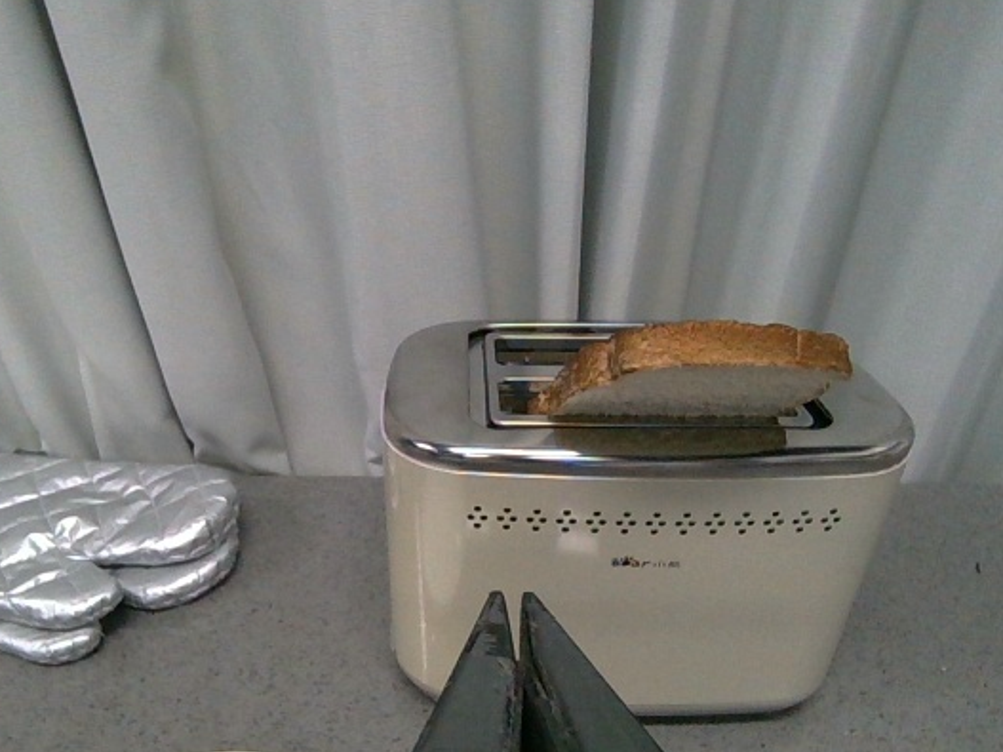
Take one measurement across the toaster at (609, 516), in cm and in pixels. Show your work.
Actual span ≈ 23.4 cm
Endpoints: (384, 496), (875, 540)
Span in the image = √((875 - 384)² + (540 - 496)²) = 493 px
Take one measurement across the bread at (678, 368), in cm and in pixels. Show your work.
Actual span ≈ 10.6 cm
Endpoints: (564, 368), (851, 368)
Span in the image = 851 - 564 = 287 px
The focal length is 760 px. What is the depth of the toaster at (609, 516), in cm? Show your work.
Depth = focal length × actual span / span in the image = 760 × 23.4 / 493 = 36.1 cm
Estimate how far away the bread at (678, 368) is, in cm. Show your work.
Depth = focal length × actual span / span in the image = 760 × 10.6 / 287 = 28.1 cm
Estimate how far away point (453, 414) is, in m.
0.356
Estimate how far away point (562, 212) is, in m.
0.521
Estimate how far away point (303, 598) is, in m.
0.511
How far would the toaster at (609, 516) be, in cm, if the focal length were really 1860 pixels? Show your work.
Depth = focal length × actual span / span in the image = 1860 × 23.4 / 493 = 88.3 cm
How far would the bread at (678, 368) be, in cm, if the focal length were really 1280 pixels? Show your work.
Depth = focal length × actual span / span in the image = 1280 × 10.6 / 287 = 47.3 cm
